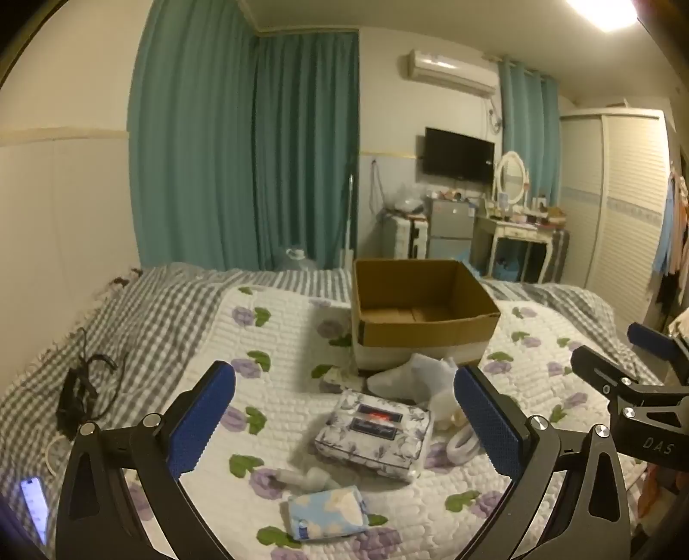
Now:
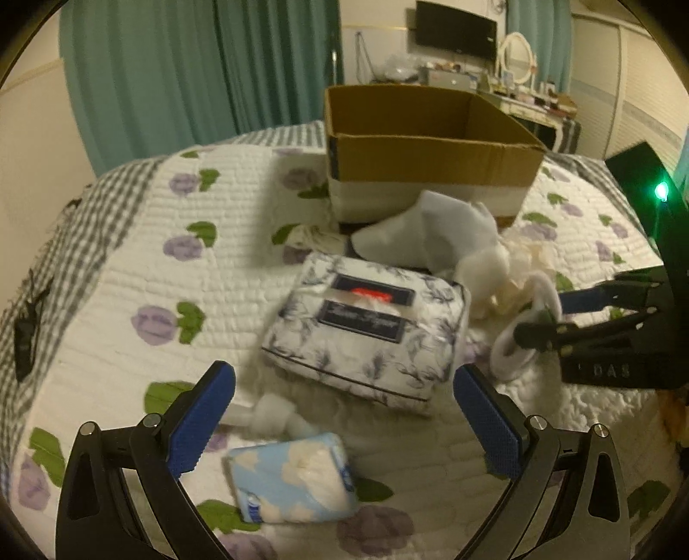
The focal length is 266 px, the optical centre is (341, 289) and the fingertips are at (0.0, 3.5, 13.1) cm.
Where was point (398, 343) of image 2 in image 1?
[392, 440]
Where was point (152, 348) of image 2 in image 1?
[229, 432]
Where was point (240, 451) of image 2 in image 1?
[296, 497]
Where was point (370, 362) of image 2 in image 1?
[377, 449]
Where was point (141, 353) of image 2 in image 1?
[221, 433]
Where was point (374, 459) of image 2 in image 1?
[376, 504]
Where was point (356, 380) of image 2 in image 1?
[369, 458]
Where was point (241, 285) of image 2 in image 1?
[291, 402]
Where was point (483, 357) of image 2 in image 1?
[443, 450]
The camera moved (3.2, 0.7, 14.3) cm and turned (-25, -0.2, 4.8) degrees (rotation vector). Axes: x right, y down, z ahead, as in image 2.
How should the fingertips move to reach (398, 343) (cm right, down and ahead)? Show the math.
Match in image 1: (392, 440)
Lens distortion: too large to triangulate
Estimated depth: about 14.1 cm
Right of the camera = (x - centre x) * depth / focal length = (398 - 341) * 14.1 / 266 = 3.0 cm
Down from the camera = (y - centre y) * depth / focal length = (343 - 289) * 14.1 / 266 = 2.9 cm
From the fingertips = (right, down, depth) - fingertips = (3.0, 2.9, 14.1) - (0.0, 3.5, 13.1) = (3.0, -0.6, 1.0) cm
Between the fingers? maybe
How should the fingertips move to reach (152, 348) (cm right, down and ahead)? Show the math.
Match in image 1: (229, 432)
Lens distortion: too large to triangulate
Estimated depth: about 17.2 cm
Right of the camera: about -15.4 cm
Down from the camera: about 4.8 cm
From the fingertips = (right, down, depth) - fingertips = (-15.4, 4.8, 17.2) - (0.0, 3.5, 13.1) = (-15.4, 1.3, 4.1) cm
Between the fingers? no
